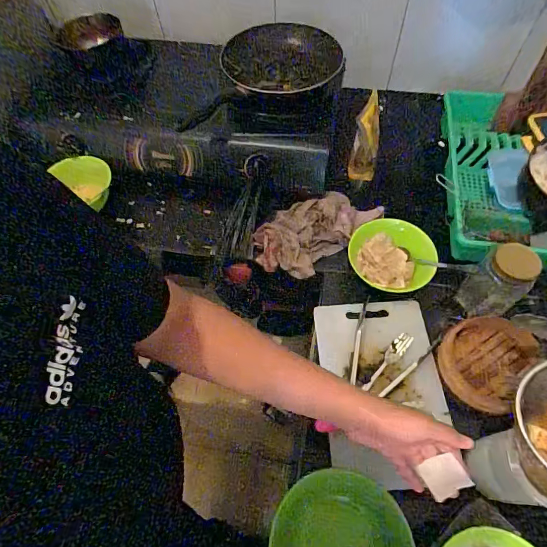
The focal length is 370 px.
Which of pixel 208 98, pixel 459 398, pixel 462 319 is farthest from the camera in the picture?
pixel 208 98

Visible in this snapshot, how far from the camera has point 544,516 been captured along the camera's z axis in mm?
487

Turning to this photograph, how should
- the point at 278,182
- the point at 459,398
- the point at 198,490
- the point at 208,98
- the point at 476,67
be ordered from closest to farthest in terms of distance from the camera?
the point at 198,490, the point at 459,398, the point at 208,98, the point at 278,182, the point at 476,67

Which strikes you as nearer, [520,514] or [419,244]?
[520,514]

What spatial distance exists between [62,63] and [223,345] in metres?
0.623

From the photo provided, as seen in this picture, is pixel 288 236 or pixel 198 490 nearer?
pixel 198 490

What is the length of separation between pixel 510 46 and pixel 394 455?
0.937 metres

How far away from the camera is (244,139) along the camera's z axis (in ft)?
2.488

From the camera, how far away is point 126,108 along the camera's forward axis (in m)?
0.739

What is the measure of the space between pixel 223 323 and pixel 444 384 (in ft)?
1.266

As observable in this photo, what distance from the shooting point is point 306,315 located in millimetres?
748

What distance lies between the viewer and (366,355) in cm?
63.2

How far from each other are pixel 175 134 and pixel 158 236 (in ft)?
0.697

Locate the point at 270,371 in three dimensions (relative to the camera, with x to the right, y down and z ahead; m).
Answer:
(-0.004, 0.119, 0.448)

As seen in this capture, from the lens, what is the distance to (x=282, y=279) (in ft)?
2.465

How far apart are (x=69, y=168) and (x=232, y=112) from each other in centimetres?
36.4

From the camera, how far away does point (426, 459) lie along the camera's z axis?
1.528 ft

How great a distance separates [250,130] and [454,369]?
58.0 cm

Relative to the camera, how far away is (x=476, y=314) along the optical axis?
2.033ft

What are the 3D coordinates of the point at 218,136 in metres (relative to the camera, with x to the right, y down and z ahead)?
(-0.112, -0.280, 0.759)

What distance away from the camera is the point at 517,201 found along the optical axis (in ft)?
2.308

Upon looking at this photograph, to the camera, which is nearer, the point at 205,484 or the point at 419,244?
the point at 205,484

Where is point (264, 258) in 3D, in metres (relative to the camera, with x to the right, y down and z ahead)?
(-0.017, -0.029, 0.745)
